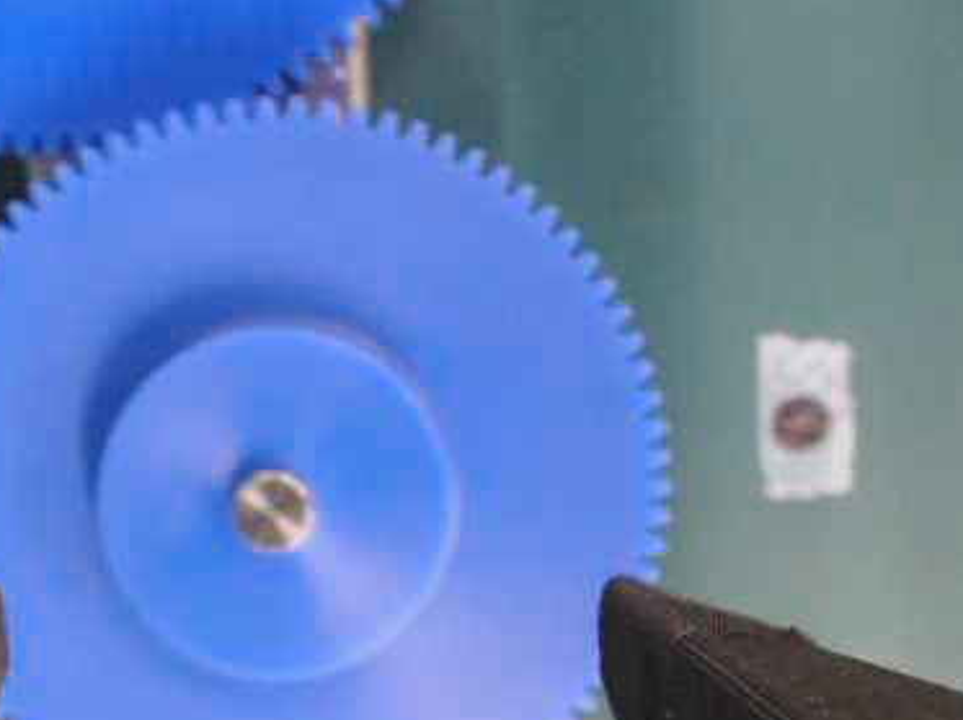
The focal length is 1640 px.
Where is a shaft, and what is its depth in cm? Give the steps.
Location: (272, 504)
Opposite edges: (274, 470), (274, 550)
Span in the image = 550 - 470 = 80 px
Real span: about 1.2 cm
Depth = focal length * real span / span in the image = 1640 * 1.2 / 80 = 24.6 cm
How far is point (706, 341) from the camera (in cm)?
32.5
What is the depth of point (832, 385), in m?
0.326
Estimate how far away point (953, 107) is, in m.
0.314
